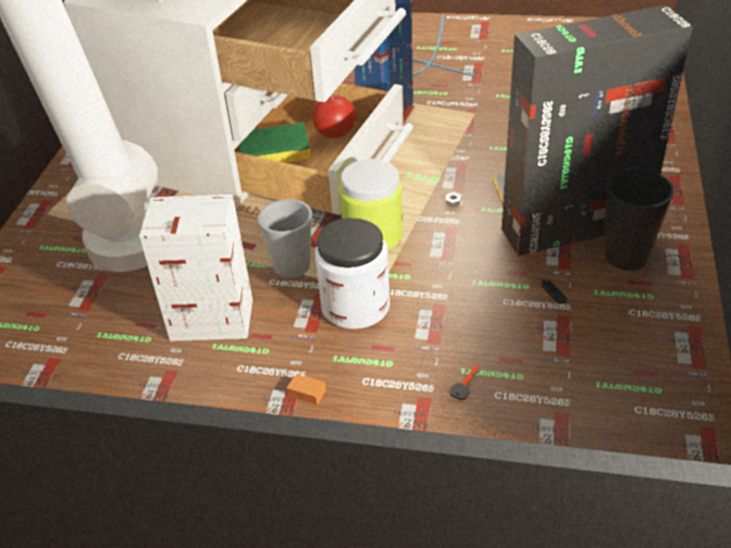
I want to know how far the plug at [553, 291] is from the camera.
Its depth is about 110.1 cm.

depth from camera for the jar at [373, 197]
Roughly 111.4 cm from the viewpoint.

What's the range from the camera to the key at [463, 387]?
Around 99.9 cm.

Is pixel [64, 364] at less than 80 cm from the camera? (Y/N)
N

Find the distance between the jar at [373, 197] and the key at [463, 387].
I get 27.2 cm.

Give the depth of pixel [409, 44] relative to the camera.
Maybe 136.9 cm.

